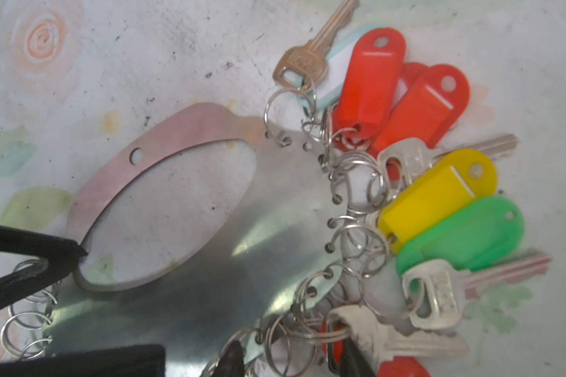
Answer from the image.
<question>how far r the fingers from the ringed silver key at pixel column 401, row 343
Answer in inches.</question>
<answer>1.8</answer>
